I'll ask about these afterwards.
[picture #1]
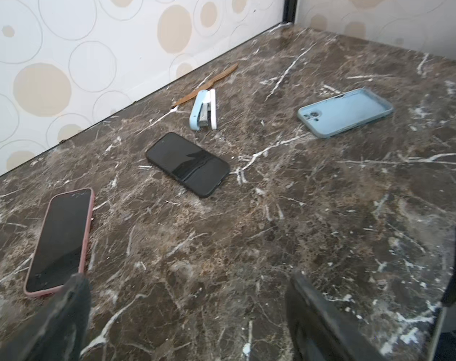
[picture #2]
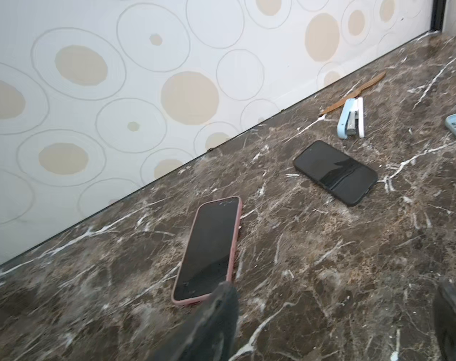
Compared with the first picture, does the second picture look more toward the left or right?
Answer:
left
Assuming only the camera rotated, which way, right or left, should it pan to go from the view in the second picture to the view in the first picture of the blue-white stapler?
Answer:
right
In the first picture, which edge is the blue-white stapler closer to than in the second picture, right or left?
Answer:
left
